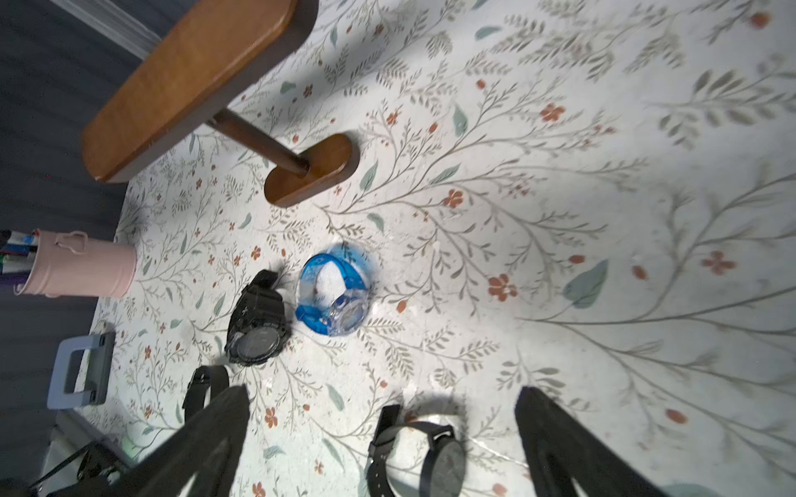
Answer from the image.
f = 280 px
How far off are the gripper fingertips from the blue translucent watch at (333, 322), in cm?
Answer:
13.5cm
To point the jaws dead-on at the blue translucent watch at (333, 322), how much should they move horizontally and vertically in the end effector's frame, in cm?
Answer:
left: 4.4cm, then down: 6.4cm
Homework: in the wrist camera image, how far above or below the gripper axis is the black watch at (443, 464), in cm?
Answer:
down: 10.2cm
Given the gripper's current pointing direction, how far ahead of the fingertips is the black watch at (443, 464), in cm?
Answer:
3.4cm
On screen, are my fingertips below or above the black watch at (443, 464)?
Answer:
above
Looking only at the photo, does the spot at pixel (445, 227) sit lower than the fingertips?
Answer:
no
